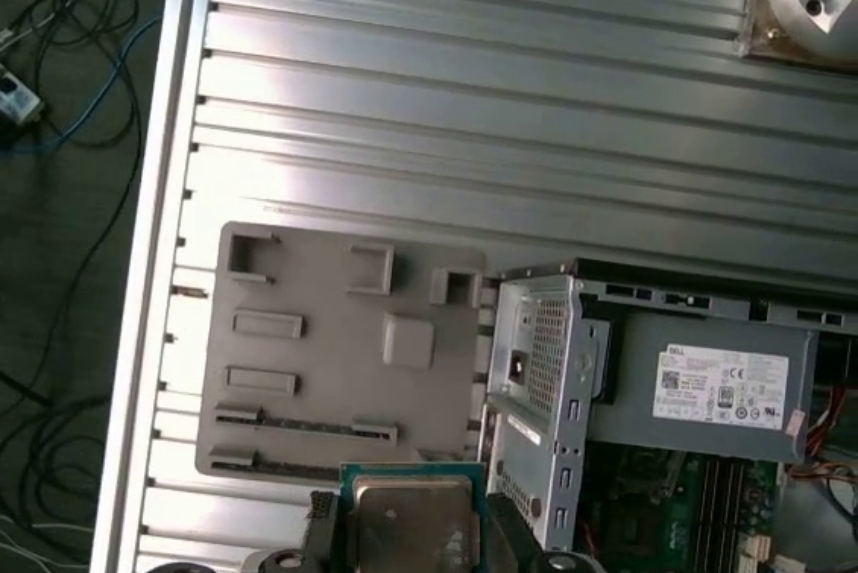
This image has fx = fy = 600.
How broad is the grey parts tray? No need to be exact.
217 mm

